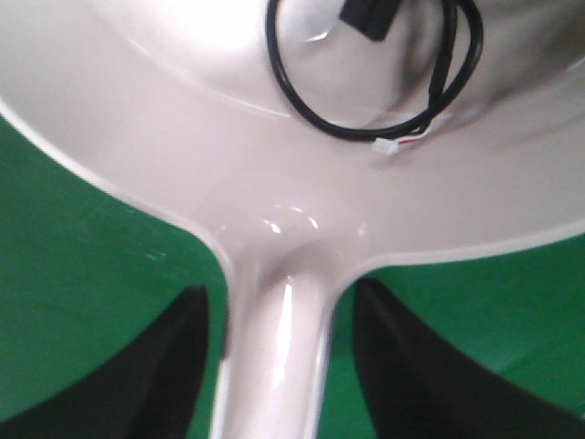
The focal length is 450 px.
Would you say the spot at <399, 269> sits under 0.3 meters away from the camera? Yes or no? yes
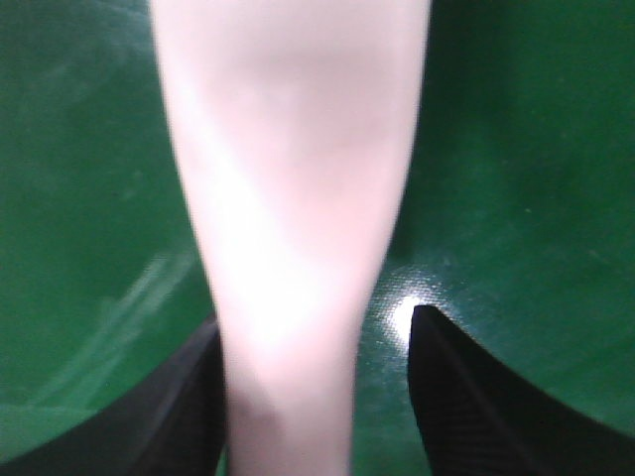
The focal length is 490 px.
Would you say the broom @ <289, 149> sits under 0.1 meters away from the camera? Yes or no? yes
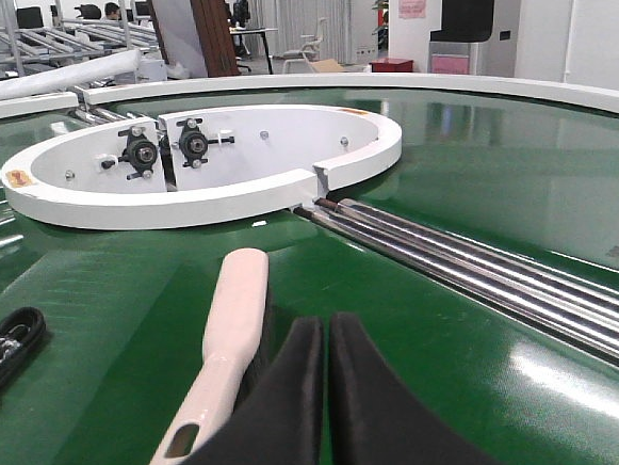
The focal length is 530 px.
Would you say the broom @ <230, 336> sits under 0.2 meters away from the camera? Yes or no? no
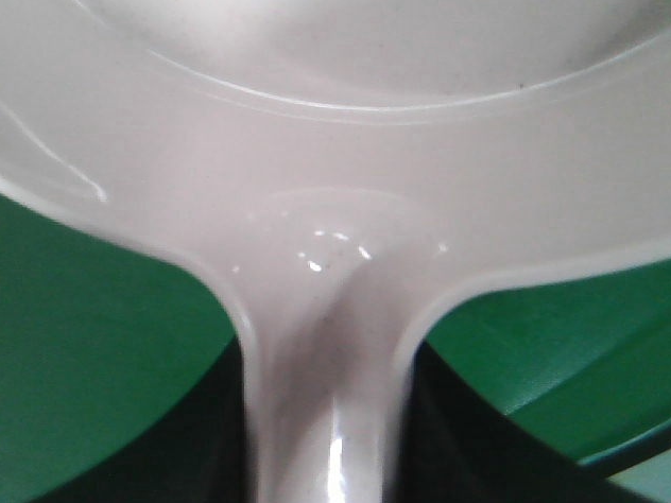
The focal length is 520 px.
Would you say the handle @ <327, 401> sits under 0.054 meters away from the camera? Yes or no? no
